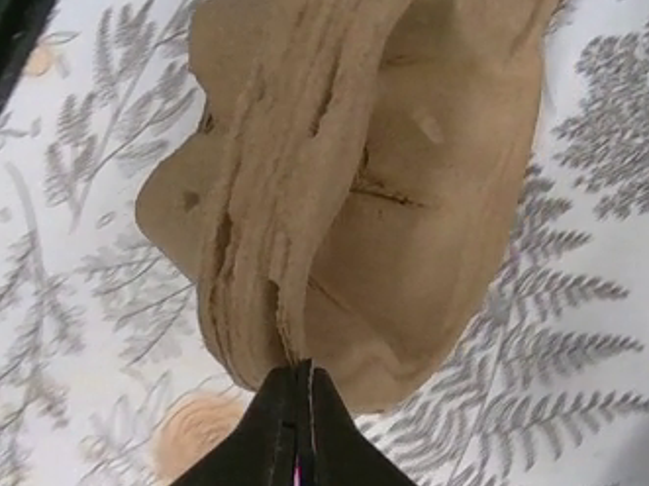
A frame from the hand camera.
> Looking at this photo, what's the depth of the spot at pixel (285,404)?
About 12.0 cm.
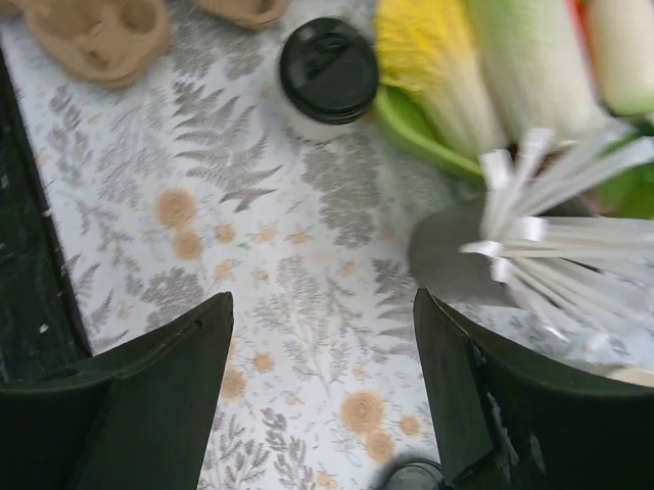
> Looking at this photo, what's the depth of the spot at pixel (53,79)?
About 40.4 cm.
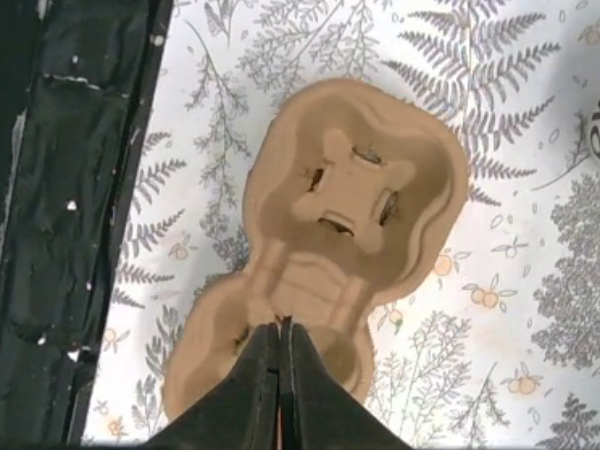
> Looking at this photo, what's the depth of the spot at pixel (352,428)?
About 8.5 cm.
